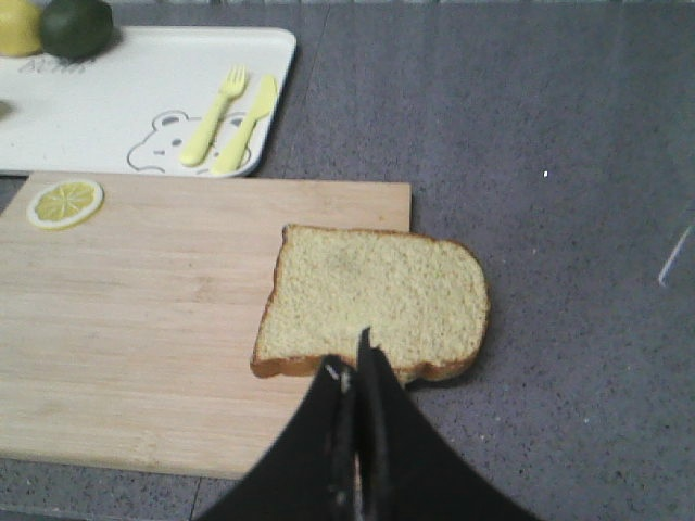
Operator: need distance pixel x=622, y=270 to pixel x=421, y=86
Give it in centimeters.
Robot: About 28.0 centimeters, straight-line.
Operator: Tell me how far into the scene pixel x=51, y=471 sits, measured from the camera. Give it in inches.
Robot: It's roughly 12.3 inches from the lens.
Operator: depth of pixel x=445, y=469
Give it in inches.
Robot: It's roughly 2.8 inches from the lens.
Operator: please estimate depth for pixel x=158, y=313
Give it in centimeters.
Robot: The depth is 36.4 centimeters.
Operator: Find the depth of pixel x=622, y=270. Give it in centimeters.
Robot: Looks like 38.6 centimeters.
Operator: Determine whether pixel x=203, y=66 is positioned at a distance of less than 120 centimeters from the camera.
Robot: Yes
